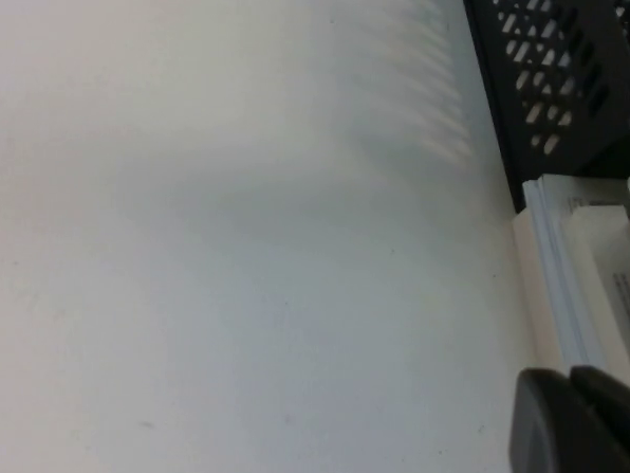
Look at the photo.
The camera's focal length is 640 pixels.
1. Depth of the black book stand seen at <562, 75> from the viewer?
36.1 centimeters
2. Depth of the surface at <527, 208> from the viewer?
34.1 centimeters
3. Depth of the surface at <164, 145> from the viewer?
33.3 centimeters
